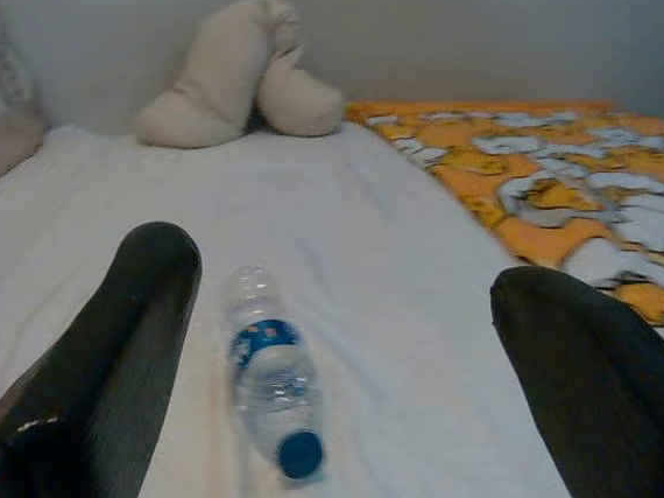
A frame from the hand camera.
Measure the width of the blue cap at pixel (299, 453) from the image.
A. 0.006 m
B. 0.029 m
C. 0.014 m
B
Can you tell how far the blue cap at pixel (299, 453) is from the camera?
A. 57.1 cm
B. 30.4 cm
B
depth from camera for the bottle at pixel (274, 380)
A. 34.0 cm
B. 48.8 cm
A
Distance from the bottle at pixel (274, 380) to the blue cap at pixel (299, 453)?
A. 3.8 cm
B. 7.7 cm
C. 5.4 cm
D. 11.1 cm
C
